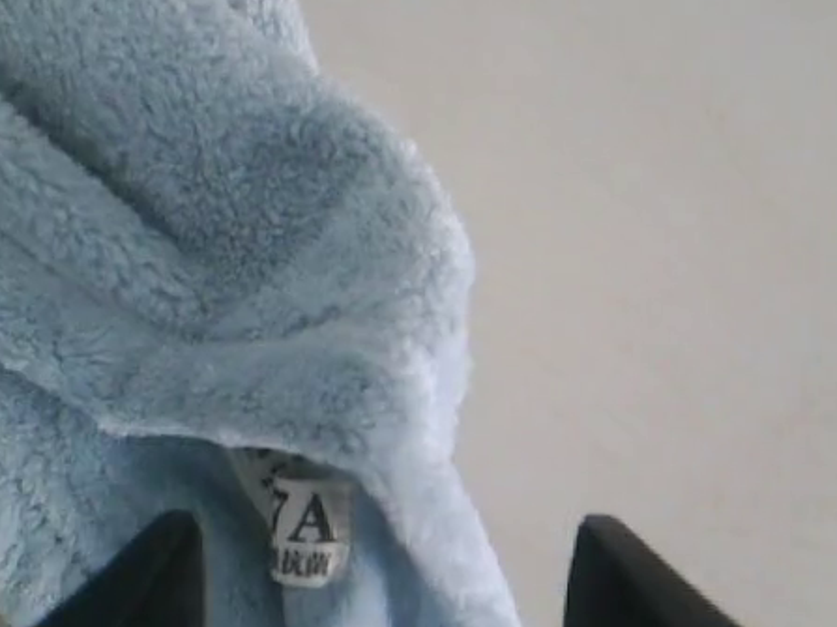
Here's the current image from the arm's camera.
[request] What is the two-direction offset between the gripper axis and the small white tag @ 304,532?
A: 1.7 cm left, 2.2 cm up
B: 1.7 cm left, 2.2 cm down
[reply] B: 1.7 cm left, 2.2 cm down
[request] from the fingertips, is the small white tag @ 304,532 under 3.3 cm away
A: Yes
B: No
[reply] B: No
